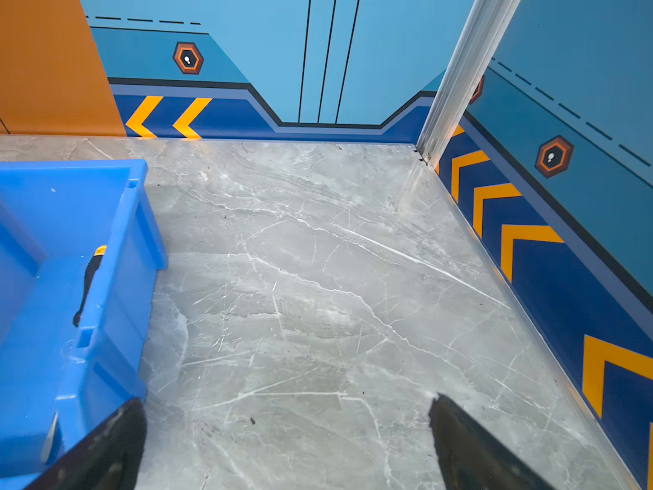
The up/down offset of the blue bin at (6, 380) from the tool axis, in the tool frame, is 4.7 inches down.
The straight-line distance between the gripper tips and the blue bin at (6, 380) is 11.5 inches.
